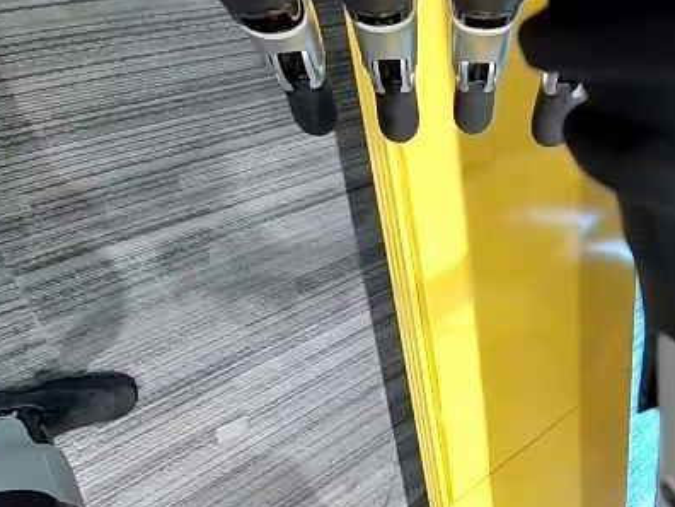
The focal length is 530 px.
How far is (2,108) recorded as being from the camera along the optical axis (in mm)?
596

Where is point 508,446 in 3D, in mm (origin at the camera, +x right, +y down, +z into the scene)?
(254, 287, 768)

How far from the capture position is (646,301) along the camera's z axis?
0.061 metres

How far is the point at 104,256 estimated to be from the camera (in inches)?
26.22

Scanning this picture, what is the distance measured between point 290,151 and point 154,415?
1.251ft

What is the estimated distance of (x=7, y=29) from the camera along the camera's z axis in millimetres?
582

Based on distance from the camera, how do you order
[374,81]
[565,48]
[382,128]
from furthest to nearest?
[382,128], [374,81], [565,48]

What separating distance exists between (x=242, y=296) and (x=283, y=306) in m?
0.061

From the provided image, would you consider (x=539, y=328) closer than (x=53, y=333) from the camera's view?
No

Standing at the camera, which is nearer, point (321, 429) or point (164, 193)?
point (164, 193)

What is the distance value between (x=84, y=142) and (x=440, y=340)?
46.0 cm

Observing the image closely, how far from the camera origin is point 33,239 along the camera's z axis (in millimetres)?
633

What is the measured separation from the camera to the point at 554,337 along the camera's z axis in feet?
2.473

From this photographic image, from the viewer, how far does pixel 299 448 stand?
0.847 meters

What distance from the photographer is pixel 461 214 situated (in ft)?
2.048

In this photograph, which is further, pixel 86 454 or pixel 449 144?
pixel 86 454

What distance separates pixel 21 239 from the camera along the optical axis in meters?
0.629

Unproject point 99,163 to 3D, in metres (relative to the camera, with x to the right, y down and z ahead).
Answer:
(-0.257, -0.100, 0.641)

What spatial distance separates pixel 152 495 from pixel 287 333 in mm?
265

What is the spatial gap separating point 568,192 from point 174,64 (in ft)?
1.698

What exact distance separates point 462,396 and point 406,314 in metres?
0.150

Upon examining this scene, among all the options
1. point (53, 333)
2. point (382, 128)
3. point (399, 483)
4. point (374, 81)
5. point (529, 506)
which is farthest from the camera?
point (399, 483)

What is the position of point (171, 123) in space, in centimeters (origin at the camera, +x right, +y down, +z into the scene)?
(-18.9, -15.1, 66.1)
